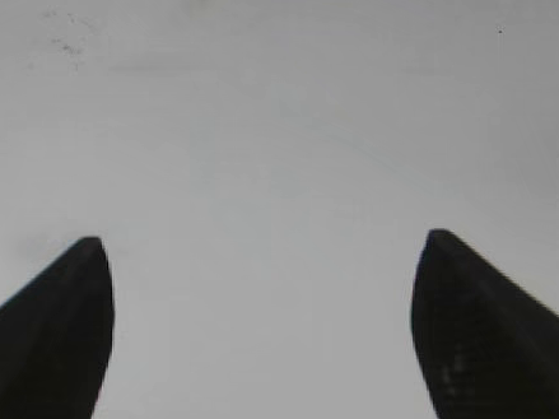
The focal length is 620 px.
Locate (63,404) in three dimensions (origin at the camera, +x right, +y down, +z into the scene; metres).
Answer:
(-0.032, 0.029, 0.095)

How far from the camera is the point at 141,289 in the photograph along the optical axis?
0.339 m

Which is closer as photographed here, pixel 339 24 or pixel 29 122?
pixel 29 122

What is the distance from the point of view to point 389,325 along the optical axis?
0.343 meters

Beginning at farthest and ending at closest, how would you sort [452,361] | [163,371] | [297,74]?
[297,74] → [163,371] → [452,361]

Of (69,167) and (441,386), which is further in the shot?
(69,167)

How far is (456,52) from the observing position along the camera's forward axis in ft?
1.518

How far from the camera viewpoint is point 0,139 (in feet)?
1.250

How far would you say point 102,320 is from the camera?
0.114 meters

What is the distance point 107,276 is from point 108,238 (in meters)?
0.245

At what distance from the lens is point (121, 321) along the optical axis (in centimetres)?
32.8

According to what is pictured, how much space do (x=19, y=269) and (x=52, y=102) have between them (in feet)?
0.394

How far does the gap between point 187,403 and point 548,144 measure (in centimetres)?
28.6

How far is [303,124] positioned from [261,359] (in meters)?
0.160

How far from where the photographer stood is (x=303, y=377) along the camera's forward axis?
1.060ft

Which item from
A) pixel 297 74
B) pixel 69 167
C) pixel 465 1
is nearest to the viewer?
pixel 69 167

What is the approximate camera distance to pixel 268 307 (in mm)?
341

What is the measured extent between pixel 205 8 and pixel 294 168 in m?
0.161

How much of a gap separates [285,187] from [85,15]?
20.4 centimetres

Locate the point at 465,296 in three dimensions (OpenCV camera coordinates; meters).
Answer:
(0.029, 0.013, 0.099)

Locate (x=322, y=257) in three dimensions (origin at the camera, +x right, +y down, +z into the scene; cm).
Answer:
(2.5, 2.7, 36.0)

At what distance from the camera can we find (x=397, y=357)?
33.4 cm
